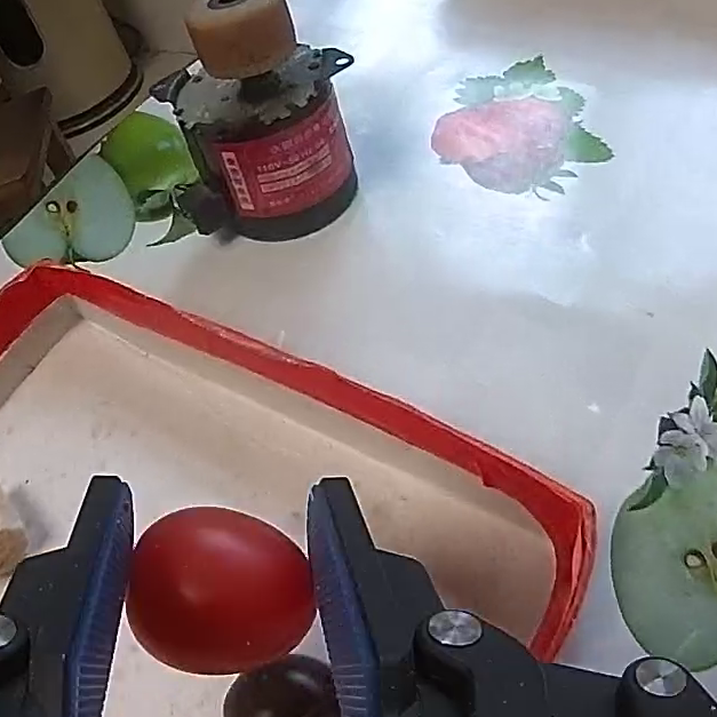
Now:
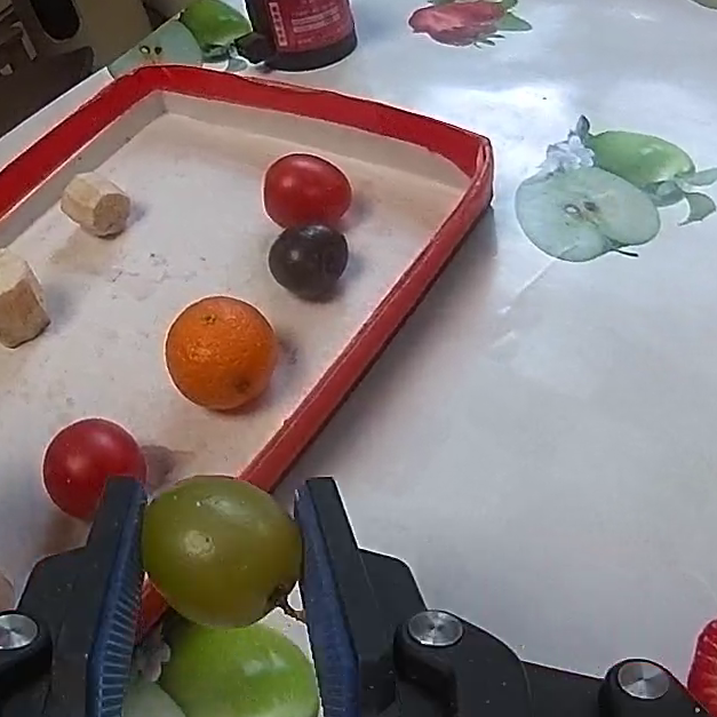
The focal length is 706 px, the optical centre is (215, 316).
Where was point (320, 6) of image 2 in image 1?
[301, 151]
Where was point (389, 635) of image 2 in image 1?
on the gripper
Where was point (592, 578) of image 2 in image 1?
out of view
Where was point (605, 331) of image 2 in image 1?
out of view
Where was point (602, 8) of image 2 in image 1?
[701, 111]
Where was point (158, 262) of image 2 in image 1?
hidden
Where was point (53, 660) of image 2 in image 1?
on the gripper
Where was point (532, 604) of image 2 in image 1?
out of view
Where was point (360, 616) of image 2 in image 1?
on the gripper
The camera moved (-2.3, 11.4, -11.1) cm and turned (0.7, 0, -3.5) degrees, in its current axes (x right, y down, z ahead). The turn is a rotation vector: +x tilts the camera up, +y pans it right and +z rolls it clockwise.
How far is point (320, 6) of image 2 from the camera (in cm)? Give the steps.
In image 1: (301, 151)
Lens distortion: too large to triangulate
Depth by eye: about 35.1 cm
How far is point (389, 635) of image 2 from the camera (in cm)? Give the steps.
In image 1: it moves with the camera, so can't triangulate
Depth by eye: about 8.2 cm
